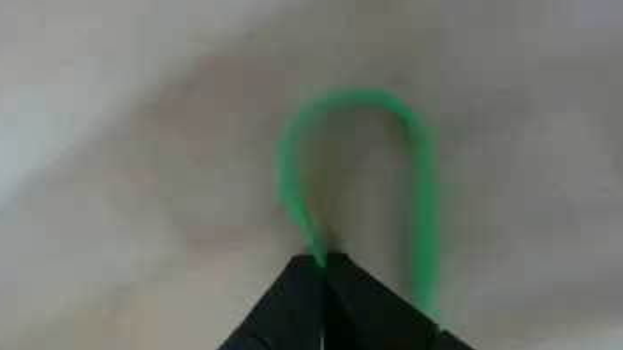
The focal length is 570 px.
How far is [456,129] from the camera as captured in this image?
3.70 inches

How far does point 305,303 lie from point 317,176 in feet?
0.081

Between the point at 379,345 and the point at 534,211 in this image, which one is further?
the point at 534,211

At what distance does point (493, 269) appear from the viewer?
0.337 ft

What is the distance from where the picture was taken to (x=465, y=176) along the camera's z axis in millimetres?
97

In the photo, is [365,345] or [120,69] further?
[120,69]

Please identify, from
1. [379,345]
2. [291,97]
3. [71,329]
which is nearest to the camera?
[379,345]

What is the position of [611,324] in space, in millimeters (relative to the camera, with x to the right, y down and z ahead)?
(52, 26, 104)

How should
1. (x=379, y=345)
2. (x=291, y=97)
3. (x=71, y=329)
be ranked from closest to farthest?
1. (x=379, y=345)
2. (x=291, y=97)
3. (x=71, y=329)

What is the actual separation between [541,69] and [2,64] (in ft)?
0.296

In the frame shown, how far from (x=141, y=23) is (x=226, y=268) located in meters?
0.047

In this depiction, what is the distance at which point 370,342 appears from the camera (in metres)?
0.072

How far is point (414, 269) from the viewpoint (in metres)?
0.104

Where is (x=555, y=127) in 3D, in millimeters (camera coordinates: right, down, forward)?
(37, -7, 92)

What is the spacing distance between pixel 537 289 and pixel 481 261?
1.1 cm

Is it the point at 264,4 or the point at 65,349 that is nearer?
the point at 264,4

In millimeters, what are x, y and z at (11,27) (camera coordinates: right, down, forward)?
(-53, -26, 94)

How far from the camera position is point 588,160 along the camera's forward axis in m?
0.094

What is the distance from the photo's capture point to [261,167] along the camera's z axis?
100 millimetres

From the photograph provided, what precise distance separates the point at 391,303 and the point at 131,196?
0.171 ft

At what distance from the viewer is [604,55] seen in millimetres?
88

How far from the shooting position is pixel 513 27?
8.7 cm

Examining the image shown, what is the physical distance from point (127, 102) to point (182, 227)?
26mm
